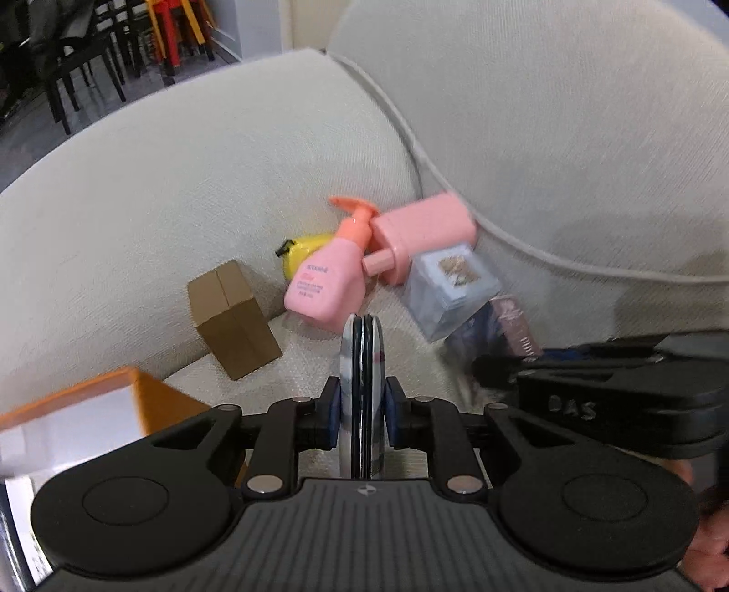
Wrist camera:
[request] Is the point at (230, 107) nearer than 56 centimeters to the camera or not?
[reply] yes
[request] The point at (562, 298) is it farther from camera than the point at (627, 149)?
[reply] yes
[request] Of the point at (114, 518) and the point at (377, 105), which sits deeper in the scene?
[reply] point at (377, 105)
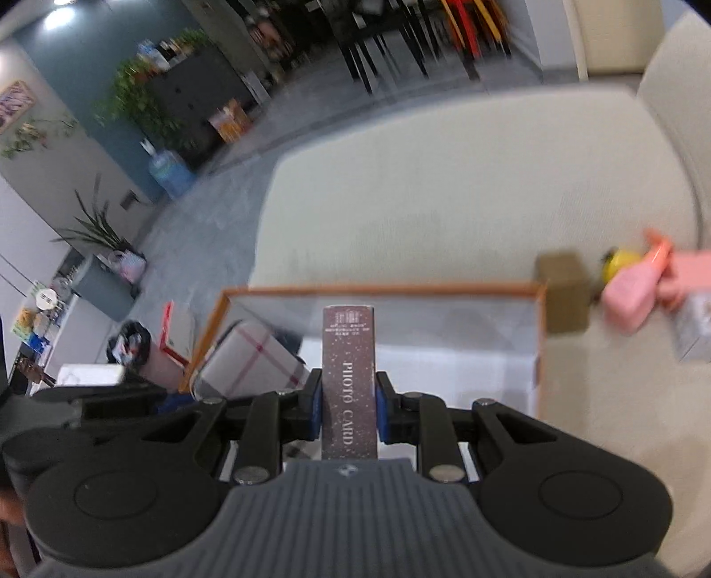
[request] Is the point at (122, 118) nearer than 330 centimeters to the camera or not?
[reply] yes
[request] The point at (80, 307) is it farther from camera than the point at (571, 192)?
[reply] yes
[request] Of the point at (266, 33) and the point at (570, 75), which sits deeper in the scene?
[reply] point at (266, 33)
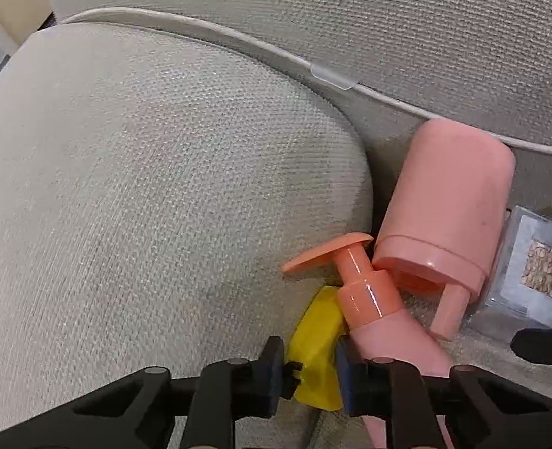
[request] Is the point at (153, 38) nearer than 10 centimeters to the camera or not?
[reply] no
[request] The point at (265, 53) is it farther from camera than the point at (382, 306)?
[reply] yes
[request] Of the point at (301, 245) and the point at (97, 334), which sits deeper in the scene?
[reply] point at (301, 245)
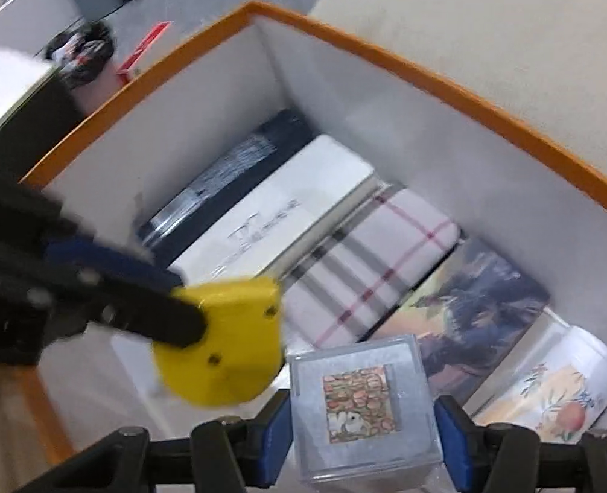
[request] Is the point at (94, 12) nearer than 300 centimeters to the camera or not?
[reply] yes
[request] The point at (596, 232) is it farther from camera than the point at (437, 202)?
[reply] no
[request] Of the point at (283, 420) and the point at (77, 157), which sits deeper in the scene?
[reply] point at (77, 157)
